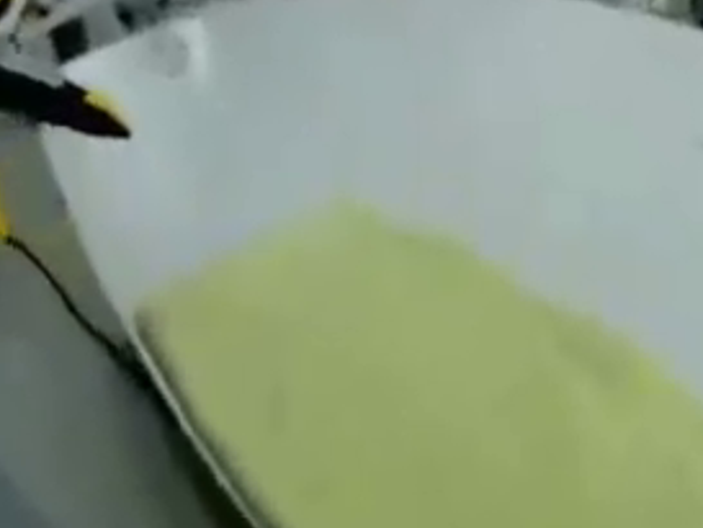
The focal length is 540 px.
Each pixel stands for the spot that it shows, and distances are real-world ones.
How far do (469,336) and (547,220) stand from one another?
0.145 meters

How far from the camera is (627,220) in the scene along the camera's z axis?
1.324 ft

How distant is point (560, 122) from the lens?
0.567m

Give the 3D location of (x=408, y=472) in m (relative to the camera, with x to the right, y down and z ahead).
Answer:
(0.026, 0.104, 0.260)

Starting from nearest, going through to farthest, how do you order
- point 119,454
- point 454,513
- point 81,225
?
point 454,513, point 119,454, point 81,225

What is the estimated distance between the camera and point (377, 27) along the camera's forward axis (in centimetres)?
103.0

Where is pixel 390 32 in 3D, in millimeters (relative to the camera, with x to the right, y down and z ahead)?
(50, -443, 981)

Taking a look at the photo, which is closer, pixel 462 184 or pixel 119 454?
pixel 119 454

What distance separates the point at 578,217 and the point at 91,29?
577.9 centimetres

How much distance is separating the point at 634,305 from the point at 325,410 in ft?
0.693

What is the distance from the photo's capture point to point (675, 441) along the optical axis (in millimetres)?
233

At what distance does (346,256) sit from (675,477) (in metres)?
0.275

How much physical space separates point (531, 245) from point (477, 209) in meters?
0.066

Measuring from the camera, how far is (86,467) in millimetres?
303

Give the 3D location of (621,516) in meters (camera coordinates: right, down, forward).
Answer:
(0.122, 0.117, 0.210)

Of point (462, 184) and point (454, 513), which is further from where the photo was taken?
point (462, 184)

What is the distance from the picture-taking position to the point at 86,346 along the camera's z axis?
395 millimetres

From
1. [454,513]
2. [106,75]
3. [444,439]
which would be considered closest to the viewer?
[454,513]

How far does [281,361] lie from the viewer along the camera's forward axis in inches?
13.35

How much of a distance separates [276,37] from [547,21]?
54.7cm

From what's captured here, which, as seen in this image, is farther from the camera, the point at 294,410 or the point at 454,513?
the point at 294,410

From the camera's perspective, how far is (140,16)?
5242 millimetres

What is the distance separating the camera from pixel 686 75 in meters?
0.691
